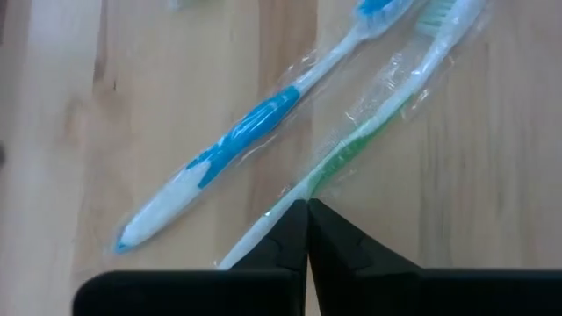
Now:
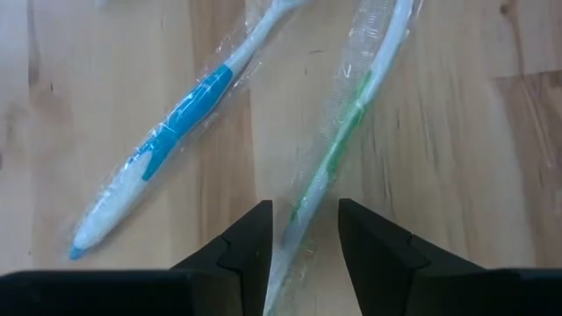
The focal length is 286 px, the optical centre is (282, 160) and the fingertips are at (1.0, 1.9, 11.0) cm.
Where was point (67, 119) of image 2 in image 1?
[126, 118]
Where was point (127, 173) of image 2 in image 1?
[183, 180]
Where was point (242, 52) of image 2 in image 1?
[311, 76]
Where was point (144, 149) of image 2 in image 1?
[204, 157]
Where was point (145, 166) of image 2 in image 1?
[202, 175]
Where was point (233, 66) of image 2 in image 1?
[300, 89]
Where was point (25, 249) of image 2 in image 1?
[68, 238]
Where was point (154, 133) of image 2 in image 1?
[216, 145]
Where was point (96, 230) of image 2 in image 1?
[145, 228]
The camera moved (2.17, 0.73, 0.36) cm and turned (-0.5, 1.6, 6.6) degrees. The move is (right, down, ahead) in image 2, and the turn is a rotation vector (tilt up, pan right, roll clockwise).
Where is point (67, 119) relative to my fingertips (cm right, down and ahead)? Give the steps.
In image 1: (126, 118)
Lens distortion: small
Corrected for the turn = (126, 118) rotated by (0.5, -1.6, -6.6) degrees = (111, 134)
Disparity in x = 111 − 67 = 44 px
Pixels from centre = 111 − 282 = -171 px
Depth = (focal length × move right − pixels from centre × move ahead) / disparity = (286 × 2.17 − (-171) × 0.36) / 44 = (620.62 − (-61.56)) / 44 = 682.18 / 44 = 15.5 cm
Right of the camera ≈ -11.9 cm
Down from the camera ≈ -2.3 cm
Offset = (right, down, depth) − fingertips = (-11.9, -2.3, 15.5) − (1.0, 1.9, 11.0) = (-12.9, -4.2, 4.5) cm
Between the fingers? no
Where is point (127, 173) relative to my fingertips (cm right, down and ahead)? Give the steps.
In image 1: (183, 180)
Lens distortion: small
Corrected for the turn = (183, 180) rotated by (0.5, -1.6, -6.6) degrees = (177, 189)
Disparity in x = 177 − 127 = 50 px
Pixels from centre = 177 − 282 = -105 px
Depth = (focal length × move right − pixels from centre × move ahead) / disparity = (286 × 2.17 − (-105) × 0.36) / 50 = (620.62 − (-37.8)) / 50 = 658.42 / 50 = 13.2 cm
Right of the camera = (x − centre x) × depth / focal length = (127 − 282) × 13.2 / 286 = -7.2 cm
Down from the camera = (y − centre y) × depth / focal length = (173 − 160) × 13.2 / 286 = 0.6 cm
Offset = (right, down, depth) − fingertips = (-7.2, 0.6, 13.2) − (1.0, 1.9, 11.0) = (-8.2, -1.3, 2.2) cm
Between the fingers? no
